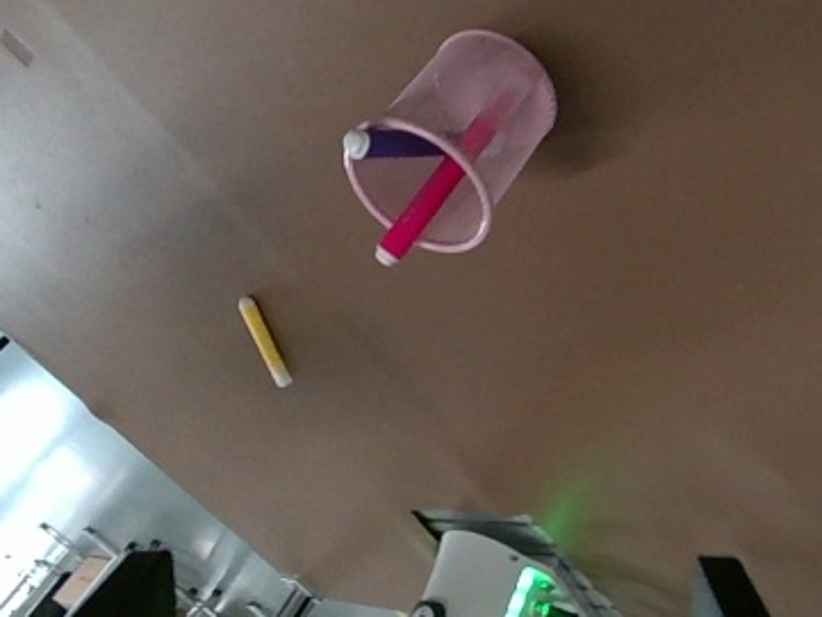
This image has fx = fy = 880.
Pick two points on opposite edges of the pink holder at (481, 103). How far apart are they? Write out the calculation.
Real size ≈ 13.0 cm
Edges: (381, 222), (539, 64)
Size in pixels = √((539 − 381)² + (222 − 64)²) = 223 px
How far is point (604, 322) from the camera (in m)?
0.63
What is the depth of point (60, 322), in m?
1.15
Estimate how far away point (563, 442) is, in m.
0.77
